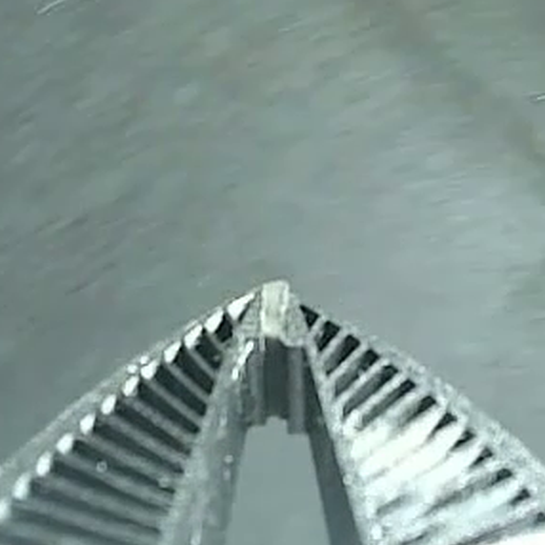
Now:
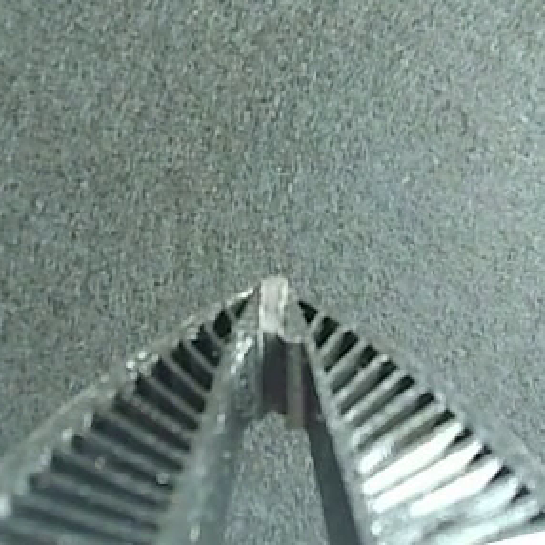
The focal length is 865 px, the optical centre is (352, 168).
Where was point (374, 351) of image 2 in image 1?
on the gripper
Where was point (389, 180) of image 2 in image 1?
hidden
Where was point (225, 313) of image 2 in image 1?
on the gripper
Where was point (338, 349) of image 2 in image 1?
on the gripper
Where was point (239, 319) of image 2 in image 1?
on the gripper
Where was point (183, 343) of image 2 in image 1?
on the gripper
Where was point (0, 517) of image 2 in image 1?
on the gripper
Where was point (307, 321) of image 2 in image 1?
on the gripper
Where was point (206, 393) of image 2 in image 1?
on the gripper
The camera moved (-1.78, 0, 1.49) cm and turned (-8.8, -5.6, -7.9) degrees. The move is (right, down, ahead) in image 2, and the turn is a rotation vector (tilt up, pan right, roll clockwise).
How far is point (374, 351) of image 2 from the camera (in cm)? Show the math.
Same point in image 1: it moves with the camera, so can't triangulate
Estimated depth ~ 11.2 cm
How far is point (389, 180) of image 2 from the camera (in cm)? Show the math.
Same point in image 1: hidden, so can't triangulate
Estimated depth ~ 17.2 cm
